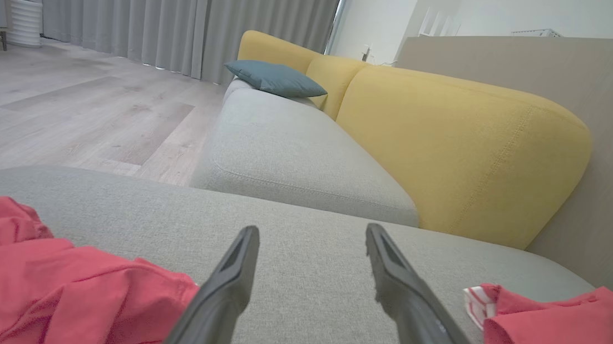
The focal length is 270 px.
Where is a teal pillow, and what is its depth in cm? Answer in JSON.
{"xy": [273, 78], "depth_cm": 150.6}
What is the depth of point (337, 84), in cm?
163.7
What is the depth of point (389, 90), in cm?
107.5
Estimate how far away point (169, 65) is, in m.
3.061
